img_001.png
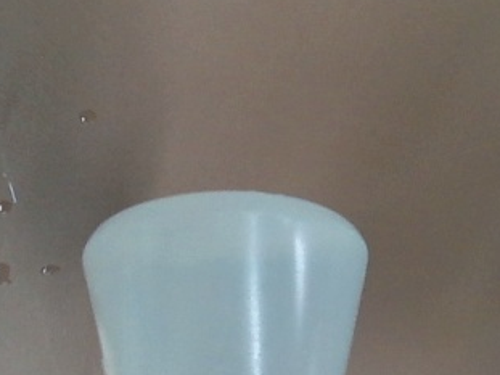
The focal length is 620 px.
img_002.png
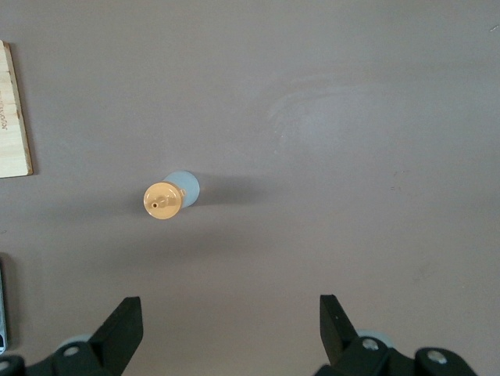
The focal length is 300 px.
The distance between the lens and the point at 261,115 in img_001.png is 40.1 cm.
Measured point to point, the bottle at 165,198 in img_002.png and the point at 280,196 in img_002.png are 24.4 cm apart.
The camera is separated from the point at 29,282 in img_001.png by 39.9 cm.
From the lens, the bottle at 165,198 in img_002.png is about 42.9 cm away.
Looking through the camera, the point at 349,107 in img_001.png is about 42.8 cm away.
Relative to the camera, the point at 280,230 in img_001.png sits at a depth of 13.9 cm.
